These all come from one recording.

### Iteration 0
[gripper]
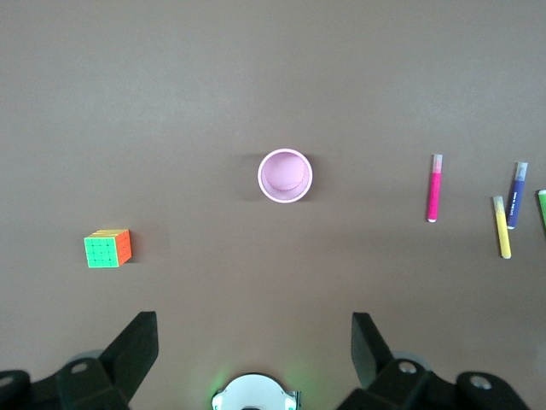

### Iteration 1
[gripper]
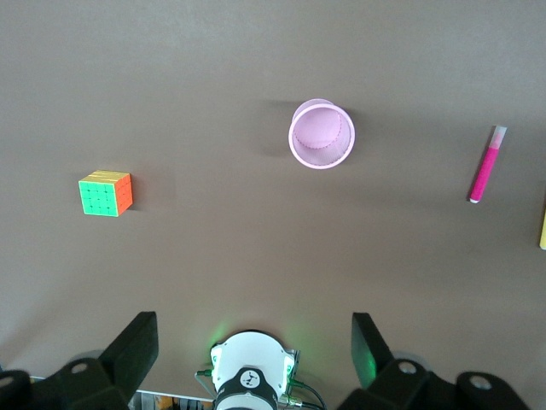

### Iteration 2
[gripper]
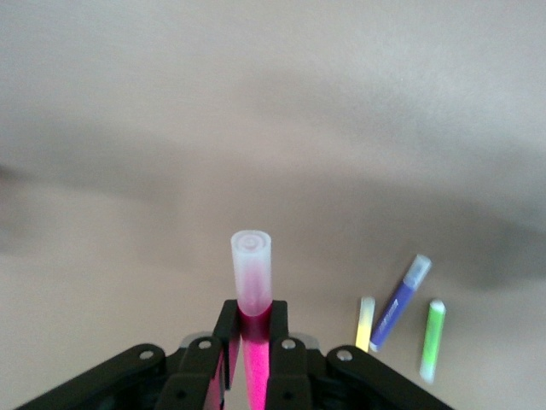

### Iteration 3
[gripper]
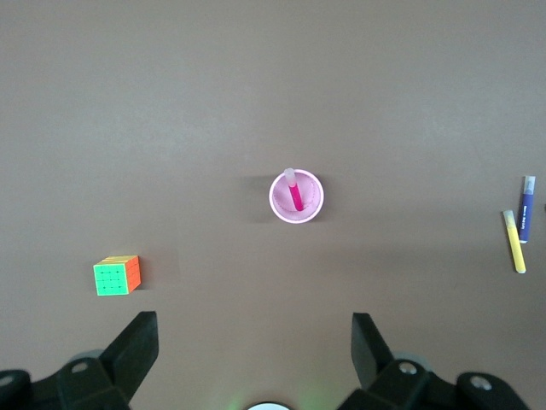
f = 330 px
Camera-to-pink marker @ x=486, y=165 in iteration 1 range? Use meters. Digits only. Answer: 0.547
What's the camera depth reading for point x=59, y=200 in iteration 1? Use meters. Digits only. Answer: 0.613
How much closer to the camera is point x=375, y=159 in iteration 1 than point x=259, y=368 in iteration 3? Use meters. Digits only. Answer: 0.135
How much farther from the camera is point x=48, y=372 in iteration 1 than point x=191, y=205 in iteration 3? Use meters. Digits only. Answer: 0.152
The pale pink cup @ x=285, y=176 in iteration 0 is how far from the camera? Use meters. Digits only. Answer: 0.636
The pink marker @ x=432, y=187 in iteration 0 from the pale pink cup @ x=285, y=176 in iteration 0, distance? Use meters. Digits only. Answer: 0.288
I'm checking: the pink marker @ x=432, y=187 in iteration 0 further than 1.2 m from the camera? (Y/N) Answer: N
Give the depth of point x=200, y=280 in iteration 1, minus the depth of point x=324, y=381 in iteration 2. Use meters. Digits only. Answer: 0.566
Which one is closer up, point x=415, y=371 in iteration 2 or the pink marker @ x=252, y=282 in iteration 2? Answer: pink marker @ x=252, y=282 in iteration 2
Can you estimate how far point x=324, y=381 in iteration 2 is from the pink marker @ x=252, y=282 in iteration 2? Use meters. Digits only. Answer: 0.045
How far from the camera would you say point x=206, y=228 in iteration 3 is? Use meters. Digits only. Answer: 0.656
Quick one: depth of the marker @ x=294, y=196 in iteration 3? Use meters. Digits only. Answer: 0.593
